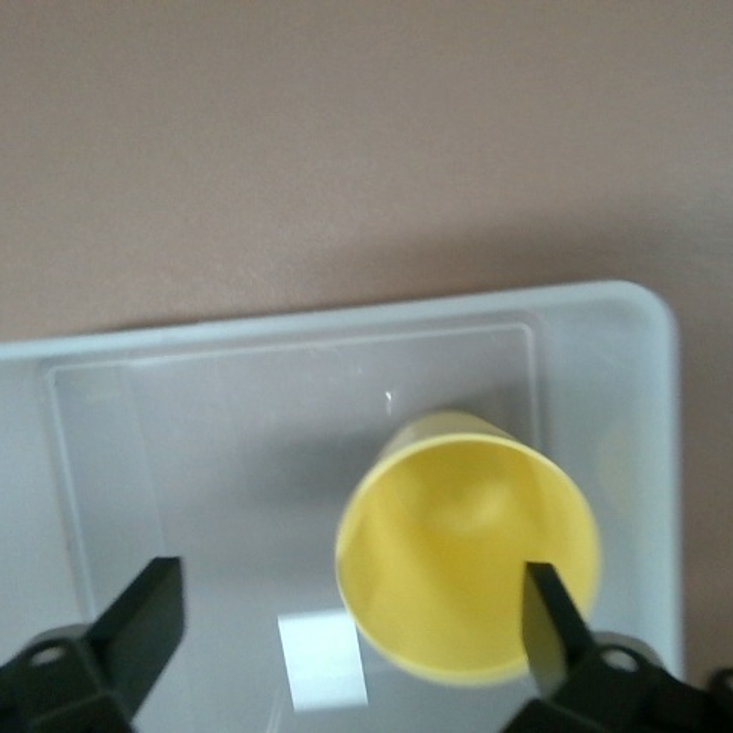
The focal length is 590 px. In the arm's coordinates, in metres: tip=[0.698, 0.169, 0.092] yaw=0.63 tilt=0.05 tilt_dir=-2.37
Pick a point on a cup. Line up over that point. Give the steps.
Cup: pixel (457, 504)
Where the gripper would land: (364, 558)
Error right in the picture: about 0.034 m
Error up in the picture: about -0.004 m
Picture right, in the arm's axes = (cos(yaw), sin(yaw)) = (cos(0.63), sin(0.63)) = (0.808, 0.589)
Picture up, in the arm's axes = (-sin(yaw), cos(yaw)) = (-0.589, 0.808)
Move = error right * picture right + error up * picture up = 0.034 * (0.808, 0.589) + (-0.004) * (-0.589, 0.808) = (0.030, 0.017) m
Target = tip + move = (0.698, 0.169) + (0.030, 0.017) = (0.728, 0.186) m
Distance to move = sqrt(0.030^2 + 0.017^2) = 0.034 m
Already lined up (within 0.02 m)? 0.034 >= 0.02, so no
